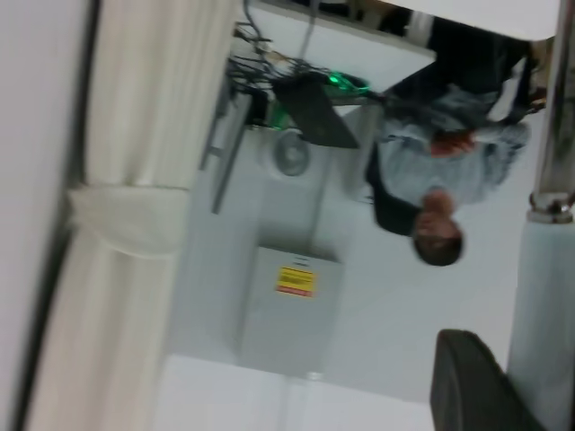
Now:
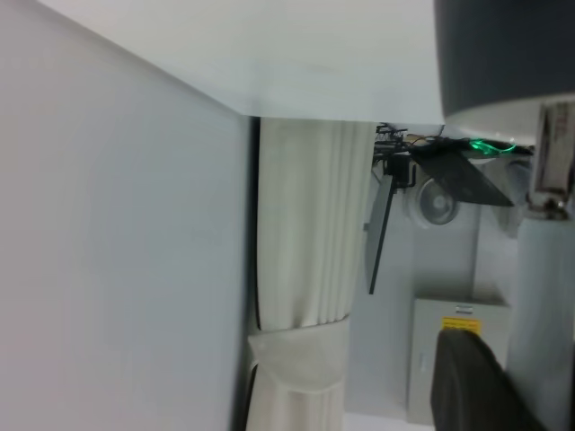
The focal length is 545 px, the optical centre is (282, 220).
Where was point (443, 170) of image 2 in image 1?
[300, 107]
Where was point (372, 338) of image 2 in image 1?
[212, 282]
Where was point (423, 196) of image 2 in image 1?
[278, 146]
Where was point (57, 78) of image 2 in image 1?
out of view
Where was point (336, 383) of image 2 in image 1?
[167, 254]
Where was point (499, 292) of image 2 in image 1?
[335, 250]
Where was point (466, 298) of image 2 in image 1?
[305, 252]
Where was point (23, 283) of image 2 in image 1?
out of view
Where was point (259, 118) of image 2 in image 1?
out of view
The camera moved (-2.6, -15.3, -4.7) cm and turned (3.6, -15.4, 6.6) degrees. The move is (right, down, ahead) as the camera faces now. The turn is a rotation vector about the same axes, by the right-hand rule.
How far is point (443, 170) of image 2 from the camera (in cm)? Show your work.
In image 1: (300, 107)
Lens distortion: small
With the camera's turn undone = (300, 107) rotated by (-3.6, 15.4, -6.6) degrees = (438, 128)
Disparity in y = 128 − 170 = -42 px
Pixels from centre = 128 − 220 = -92 px
Depth = (focal length × move down − pixels from centre × move ahead) / disparity = (545 × (-15.3) − (-92) × (-4.7)) / (-42) = (-8338.5 − 432.4) / (-42) = -8770.9 / (-42) = 208.8 cm
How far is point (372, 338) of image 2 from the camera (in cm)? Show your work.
In image 1: (212, 282)
Lens distortion: small
With the camera's turn undone = (212, 282) rotated by (-3.6, 15.4, -6.6) degrees = (369, 317)
Disparity in y = 317 − 338 = -21 px
Pixels from centre = 317 − 220 = 97 px
Depth = (focal length × move down − pixels from centre × move ahead) / disparity = (545 × (-15.3) − 97 × (-4.7)) / (-21) = (-8338.5 − (-455.9)) / (-21) = -7882.6 / (-21) = 375.4 cm
